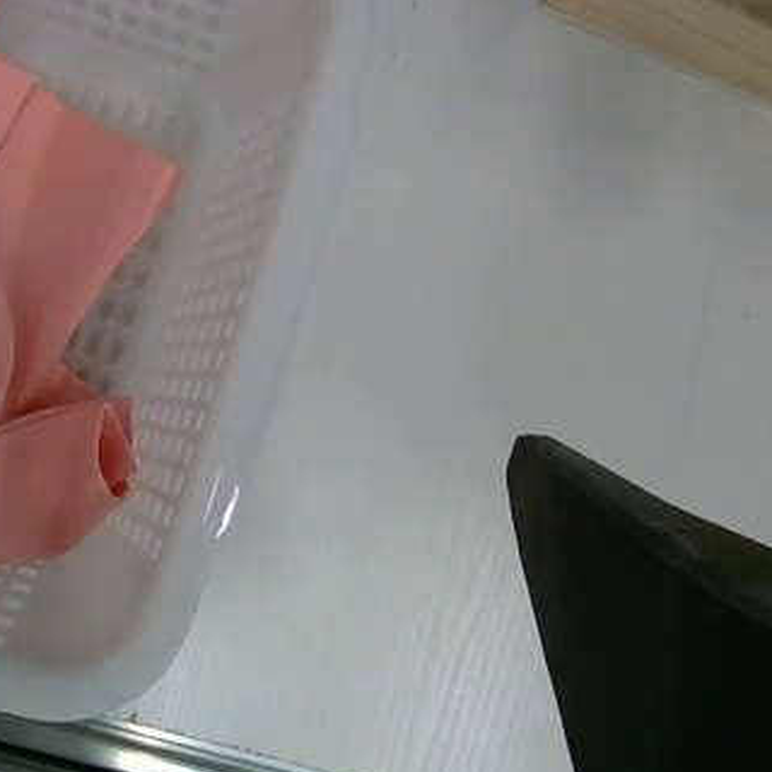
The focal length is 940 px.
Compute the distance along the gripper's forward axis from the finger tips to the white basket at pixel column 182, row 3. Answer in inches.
9.3 inches from the fingertips.
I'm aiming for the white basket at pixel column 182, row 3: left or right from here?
Pretty sure it's left.
